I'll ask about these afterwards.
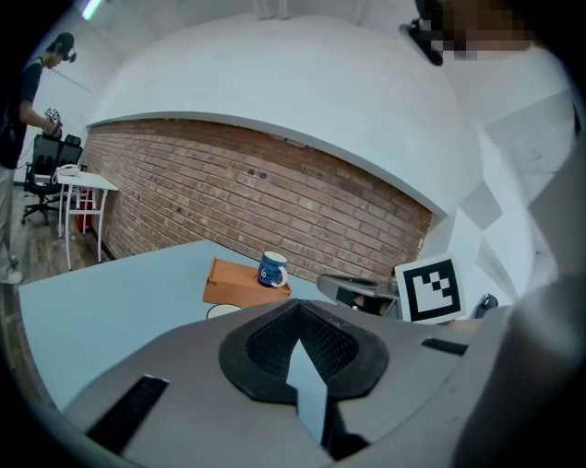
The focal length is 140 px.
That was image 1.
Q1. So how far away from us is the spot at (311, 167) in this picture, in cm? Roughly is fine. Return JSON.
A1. {"result_cm": 68}

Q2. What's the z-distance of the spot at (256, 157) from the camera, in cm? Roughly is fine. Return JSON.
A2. {"result_cm": 68}

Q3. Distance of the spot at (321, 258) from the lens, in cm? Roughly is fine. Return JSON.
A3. {"result_cm": 72}

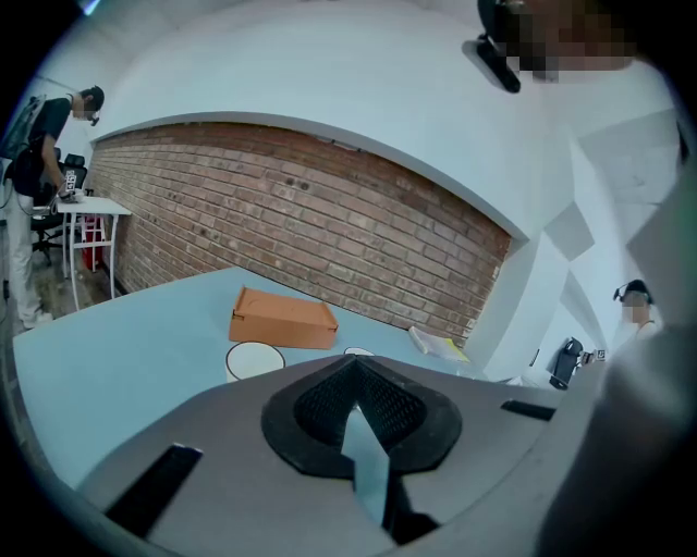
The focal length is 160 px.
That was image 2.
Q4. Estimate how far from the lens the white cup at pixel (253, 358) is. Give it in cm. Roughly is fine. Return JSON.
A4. {"result_cm": 18}

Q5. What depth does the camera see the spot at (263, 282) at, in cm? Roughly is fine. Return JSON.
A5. {"result_cm": 64}

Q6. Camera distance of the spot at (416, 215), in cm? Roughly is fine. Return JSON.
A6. {"result_cm": 66}

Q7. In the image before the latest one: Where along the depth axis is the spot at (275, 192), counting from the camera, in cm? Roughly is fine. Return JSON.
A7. {"result_cm": 70}

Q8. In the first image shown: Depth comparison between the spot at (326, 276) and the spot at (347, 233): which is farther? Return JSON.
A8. {"result": "spot at (347, 233)"}

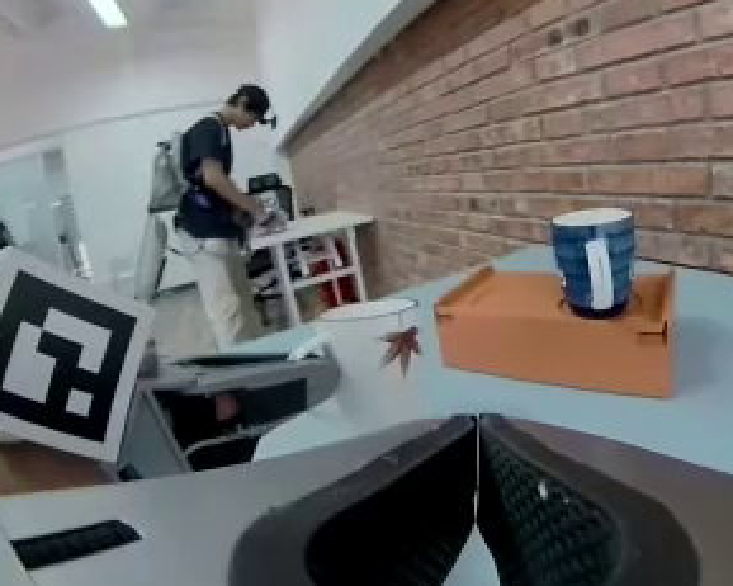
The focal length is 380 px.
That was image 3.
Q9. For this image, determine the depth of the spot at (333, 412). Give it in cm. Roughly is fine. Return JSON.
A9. {"result_cm": 28}

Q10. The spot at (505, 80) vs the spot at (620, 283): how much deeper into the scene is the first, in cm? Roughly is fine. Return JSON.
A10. {"result_cm": 46}

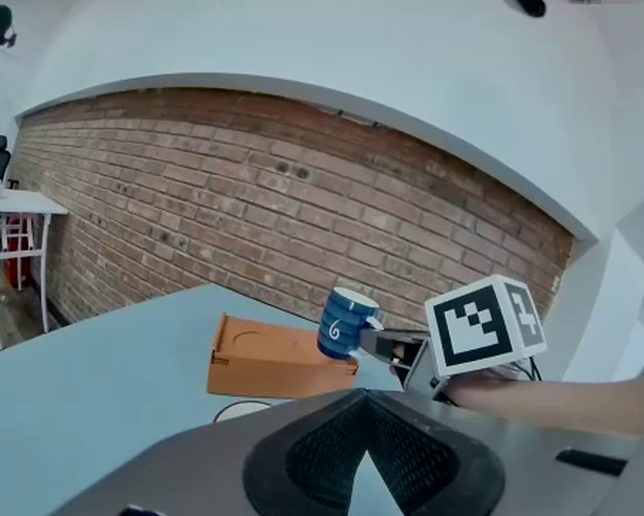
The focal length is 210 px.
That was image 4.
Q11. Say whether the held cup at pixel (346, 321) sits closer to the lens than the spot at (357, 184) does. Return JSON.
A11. {"result": true}

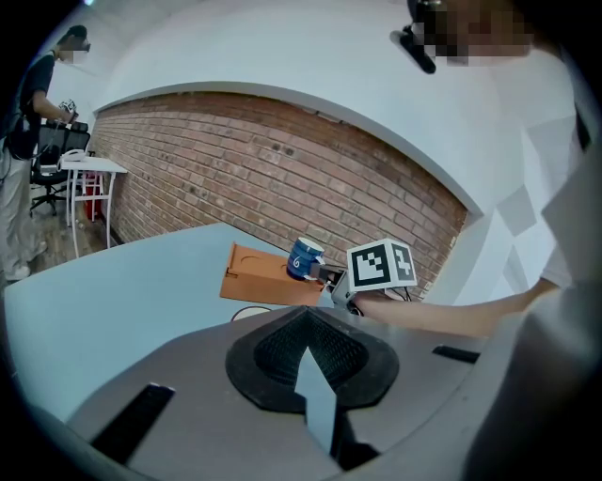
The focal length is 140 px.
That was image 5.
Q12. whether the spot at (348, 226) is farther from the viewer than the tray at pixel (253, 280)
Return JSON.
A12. {"result": true}

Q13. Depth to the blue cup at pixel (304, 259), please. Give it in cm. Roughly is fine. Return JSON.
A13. {"result_cm": 32}

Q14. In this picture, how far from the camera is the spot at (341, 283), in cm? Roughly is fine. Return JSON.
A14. {"result_cm": 21}

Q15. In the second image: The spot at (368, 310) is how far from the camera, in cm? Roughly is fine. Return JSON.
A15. {"result_cm": 73}

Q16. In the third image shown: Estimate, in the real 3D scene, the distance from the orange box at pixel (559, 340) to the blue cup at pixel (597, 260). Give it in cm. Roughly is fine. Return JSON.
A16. {"result_cm": 9}

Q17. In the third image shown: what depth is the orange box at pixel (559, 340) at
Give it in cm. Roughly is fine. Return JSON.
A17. {"result_cm": 32}

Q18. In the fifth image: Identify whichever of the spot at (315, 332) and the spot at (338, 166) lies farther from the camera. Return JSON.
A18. {"result": "spot at (338, 166)"}

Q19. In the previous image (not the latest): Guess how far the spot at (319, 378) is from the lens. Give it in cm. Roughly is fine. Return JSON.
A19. {"result_cm": 32}

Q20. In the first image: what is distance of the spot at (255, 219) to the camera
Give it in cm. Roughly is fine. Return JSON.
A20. {"result_cm": 71}

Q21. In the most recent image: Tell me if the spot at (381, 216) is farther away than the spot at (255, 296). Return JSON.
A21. {"result": true}

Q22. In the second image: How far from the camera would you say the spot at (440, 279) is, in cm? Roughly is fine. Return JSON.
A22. {"result_cm": 71}

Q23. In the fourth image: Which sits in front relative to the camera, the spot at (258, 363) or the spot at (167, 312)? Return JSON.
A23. {"result": "spot at (258, 363)"}

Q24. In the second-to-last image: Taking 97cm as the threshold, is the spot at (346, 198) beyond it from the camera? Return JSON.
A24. {"result": false}

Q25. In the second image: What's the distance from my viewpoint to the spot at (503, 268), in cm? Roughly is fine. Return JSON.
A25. {"result_cm": 68}

